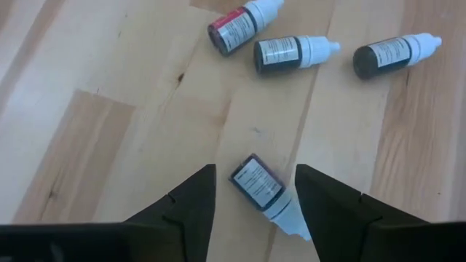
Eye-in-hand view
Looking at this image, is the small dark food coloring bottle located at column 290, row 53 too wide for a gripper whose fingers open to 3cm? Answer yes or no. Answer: no
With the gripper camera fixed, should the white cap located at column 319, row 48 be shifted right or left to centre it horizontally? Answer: left
